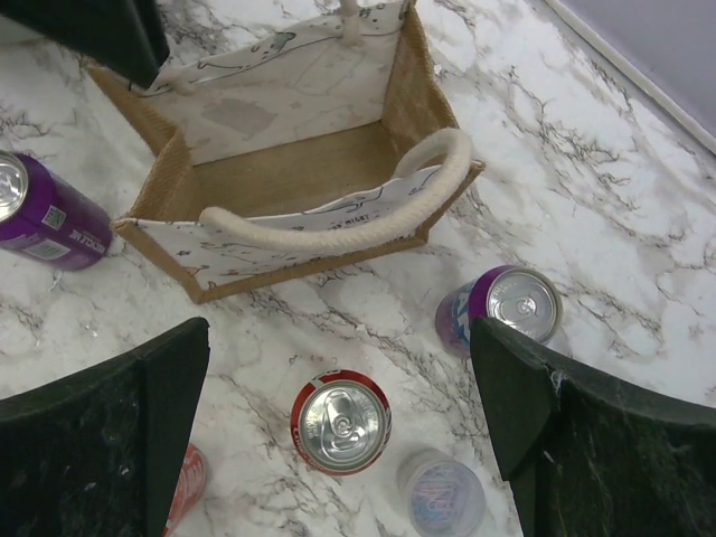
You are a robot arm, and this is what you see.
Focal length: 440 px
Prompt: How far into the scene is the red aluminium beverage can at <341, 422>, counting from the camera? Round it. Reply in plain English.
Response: 27 cm.

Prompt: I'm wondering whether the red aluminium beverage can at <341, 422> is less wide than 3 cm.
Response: No.

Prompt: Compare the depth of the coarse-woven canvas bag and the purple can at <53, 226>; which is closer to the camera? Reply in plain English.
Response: The purple can is in front.

